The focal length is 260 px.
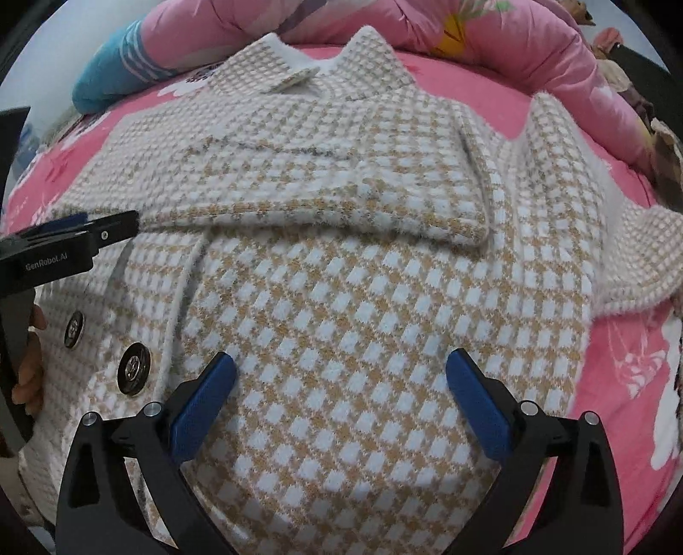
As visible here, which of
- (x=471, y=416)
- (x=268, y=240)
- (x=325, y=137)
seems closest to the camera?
(x=471, y=416)

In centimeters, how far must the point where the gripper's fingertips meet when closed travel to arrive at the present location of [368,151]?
11.9

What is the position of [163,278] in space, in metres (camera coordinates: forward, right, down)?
(0.112, -0.088, -0.002)

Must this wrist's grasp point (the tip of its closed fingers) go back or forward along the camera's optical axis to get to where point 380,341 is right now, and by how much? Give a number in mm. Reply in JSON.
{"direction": "back", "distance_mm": 28}

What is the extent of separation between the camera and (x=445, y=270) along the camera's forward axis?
11.3cm

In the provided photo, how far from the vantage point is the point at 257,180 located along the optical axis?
0.451ft

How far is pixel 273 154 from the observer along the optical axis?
0.494 ft

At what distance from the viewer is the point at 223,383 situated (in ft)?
0.293

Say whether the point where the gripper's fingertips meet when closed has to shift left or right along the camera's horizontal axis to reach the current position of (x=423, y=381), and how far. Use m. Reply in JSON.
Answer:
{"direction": "right", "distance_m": 0.033}

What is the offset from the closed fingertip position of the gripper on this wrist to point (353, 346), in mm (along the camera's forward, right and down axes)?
(-28, 5, -11)

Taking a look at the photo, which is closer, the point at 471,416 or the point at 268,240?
the point at 471,416

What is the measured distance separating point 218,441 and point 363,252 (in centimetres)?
10.4

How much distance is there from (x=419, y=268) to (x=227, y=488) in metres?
0.127

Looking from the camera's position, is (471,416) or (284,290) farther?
(284,290)

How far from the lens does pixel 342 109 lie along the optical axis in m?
0.173

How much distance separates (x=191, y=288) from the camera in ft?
0.368

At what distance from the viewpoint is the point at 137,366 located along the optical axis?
0.091 m

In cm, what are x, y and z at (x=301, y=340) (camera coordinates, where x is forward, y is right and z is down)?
(10.3, -1.5, 2.3)

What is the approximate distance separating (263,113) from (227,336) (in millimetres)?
168

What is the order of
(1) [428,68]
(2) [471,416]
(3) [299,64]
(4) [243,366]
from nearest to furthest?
(2) [471,416], (4) [243,366], (3) [299,64], (1) [428,68]

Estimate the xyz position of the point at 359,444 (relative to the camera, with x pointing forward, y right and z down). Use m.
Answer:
(0.085, 0.008, 0.061)

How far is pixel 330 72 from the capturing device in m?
0.222

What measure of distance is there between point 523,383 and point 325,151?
6.55 inches

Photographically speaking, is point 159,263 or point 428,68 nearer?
point 159,263

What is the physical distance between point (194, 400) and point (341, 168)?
0.442ft

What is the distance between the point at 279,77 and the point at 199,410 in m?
0.314

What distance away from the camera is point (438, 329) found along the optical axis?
102mm
